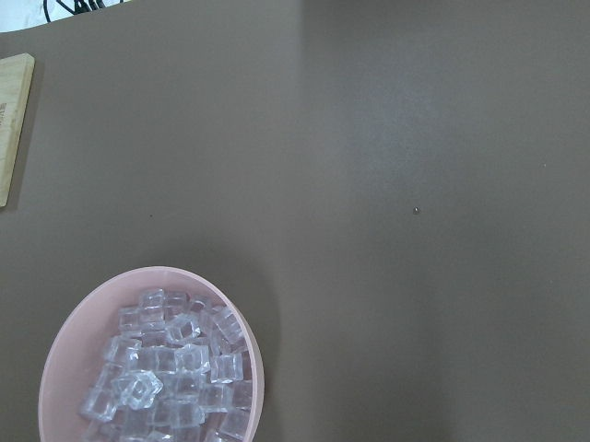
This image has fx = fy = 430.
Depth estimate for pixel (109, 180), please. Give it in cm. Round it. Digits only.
54
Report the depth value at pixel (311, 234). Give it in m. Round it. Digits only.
0.45
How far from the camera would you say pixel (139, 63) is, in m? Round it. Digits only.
0.59
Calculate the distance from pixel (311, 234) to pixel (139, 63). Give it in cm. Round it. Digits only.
36
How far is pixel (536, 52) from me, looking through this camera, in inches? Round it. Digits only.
17
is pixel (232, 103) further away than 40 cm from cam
yes
